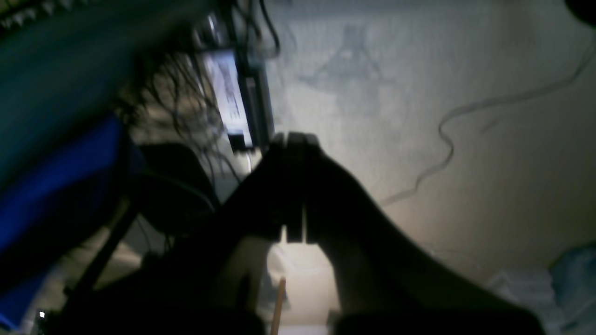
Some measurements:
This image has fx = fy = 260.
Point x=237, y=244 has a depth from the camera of 0.063 m.
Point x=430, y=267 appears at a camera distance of 0.056 m.
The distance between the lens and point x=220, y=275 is 0.055 m.
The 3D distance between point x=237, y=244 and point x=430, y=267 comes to 0.045 m.
